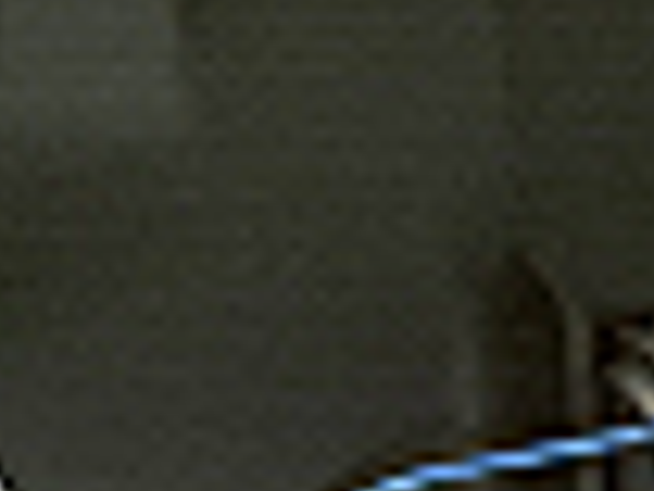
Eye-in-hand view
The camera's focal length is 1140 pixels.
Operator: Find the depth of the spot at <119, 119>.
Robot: Approximately 0.441 m.
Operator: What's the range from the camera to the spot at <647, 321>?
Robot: The camera is 0.490 m from the spot at <647, 321>.
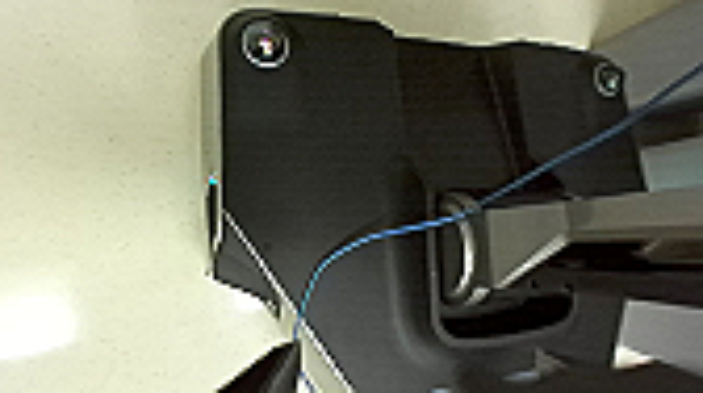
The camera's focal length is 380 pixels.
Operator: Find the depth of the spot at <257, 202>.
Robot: Approximately 0.416 m.
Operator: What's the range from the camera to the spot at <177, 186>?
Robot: The camera is 0.672 m from the spot at <177, 186>.
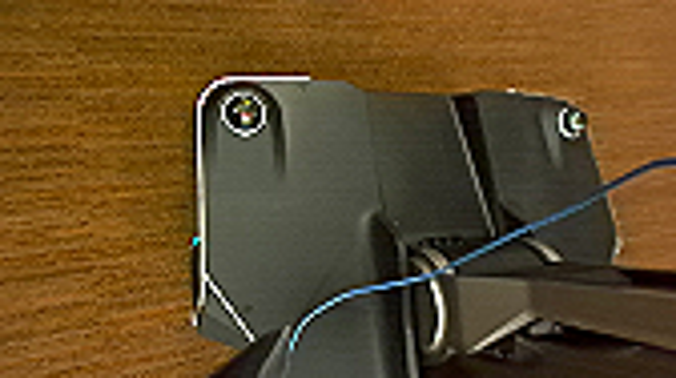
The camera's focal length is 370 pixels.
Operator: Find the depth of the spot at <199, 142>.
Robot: Approximately 0.433 m.
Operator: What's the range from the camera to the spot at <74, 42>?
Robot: The camera is 0.684 m from the spot at <74, 42>.
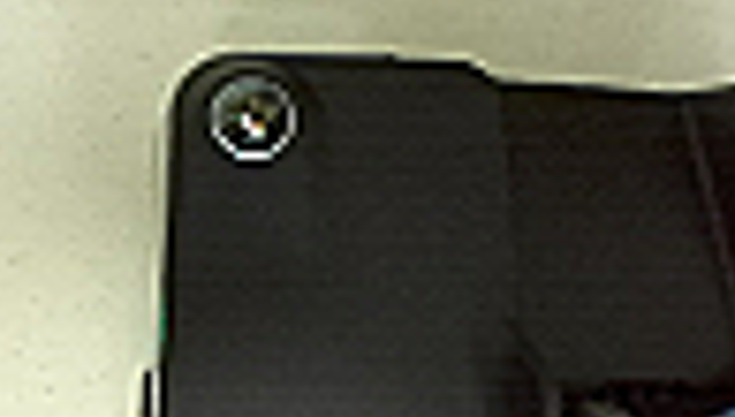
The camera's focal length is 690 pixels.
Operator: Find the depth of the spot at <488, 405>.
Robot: Approximately 0.406 m.
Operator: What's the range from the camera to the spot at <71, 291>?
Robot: The camera is 0.689 m from the spot at <71, 291>.
